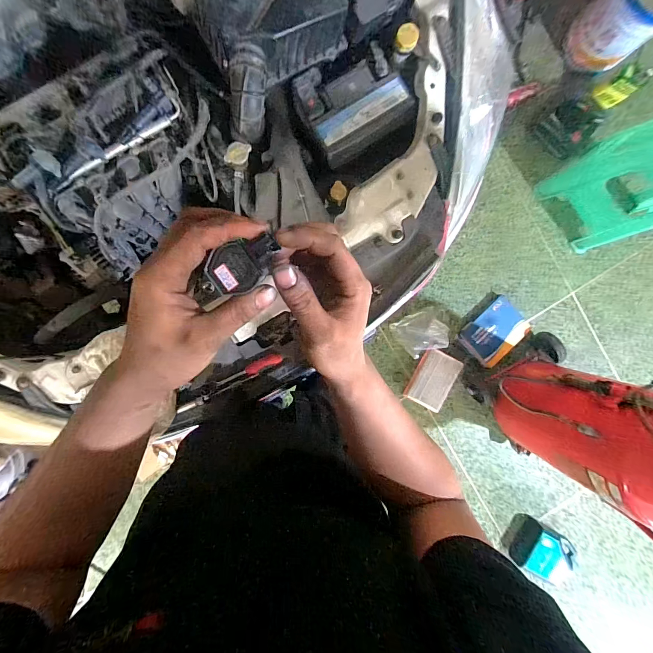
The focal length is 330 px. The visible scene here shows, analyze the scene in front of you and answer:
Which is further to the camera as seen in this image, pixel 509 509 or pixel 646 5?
pixel 509 509

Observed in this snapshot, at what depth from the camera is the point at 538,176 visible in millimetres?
1463

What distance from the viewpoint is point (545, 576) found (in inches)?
59.48

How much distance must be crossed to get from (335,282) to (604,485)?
119.8 cm

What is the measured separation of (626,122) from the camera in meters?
1.529

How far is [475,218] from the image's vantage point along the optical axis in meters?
1.469

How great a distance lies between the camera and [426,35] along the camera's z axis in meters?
0.696

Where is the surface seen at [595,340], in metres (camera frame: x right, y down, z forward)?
(1.233, 0.061, 1.561)

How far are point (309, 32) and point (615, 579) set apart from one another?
101.64 inches

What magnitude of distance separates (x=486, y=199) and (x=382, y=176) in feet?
3.143

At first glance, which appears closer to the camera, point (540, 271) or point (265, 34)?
point (265, 34)

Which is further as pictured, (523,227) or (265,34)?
(523,227)

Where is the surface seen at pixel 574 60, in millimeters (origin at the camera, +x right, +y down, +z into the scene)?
(1026, -1101, 1360)

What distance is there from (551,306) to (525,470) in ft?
2.554

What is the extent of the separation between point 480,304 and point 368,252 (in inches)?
36.96

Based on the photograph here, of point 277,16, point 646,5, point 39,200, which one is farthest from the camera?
point 646,5

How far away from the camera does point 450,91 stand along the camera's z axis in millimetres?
717

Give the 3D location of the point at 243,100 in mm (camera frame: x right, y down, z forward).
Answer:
(-165, -449, 633)

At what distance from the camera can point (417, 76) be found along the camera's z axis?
712 mm

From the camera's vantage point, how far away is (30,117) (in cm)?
65.4

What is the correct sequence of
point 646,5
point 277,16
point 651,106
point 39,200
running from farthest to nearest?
point 651,106, point 646,5, point 39,200, point 277,16

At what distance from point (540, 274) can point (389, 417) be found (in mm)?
1502

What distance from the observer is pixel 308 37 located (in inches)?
25.09
